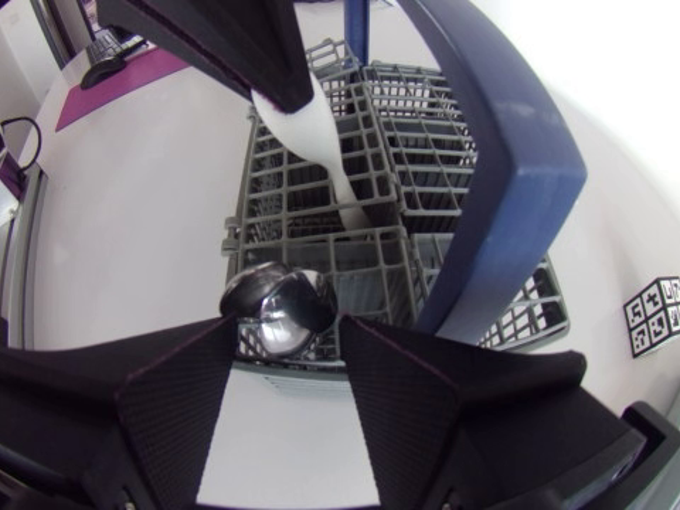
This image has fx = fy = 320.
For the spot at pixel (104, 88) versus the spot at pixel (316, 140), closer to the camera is the spot at pixel (316, 140).
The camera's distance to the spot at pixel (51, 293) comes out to 23.8 cm.
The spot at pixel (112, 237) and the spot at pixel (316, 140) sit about 29.4 cm from each other.
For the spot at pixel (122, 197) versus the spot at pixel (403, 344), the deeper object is the spot at pixel (122, 197).
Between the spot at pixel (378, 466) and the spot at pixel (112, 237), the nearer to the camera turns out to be the spot at pixel (378, 466).
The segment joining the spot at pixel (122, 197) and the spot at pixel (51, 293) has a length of 14.2 cm.
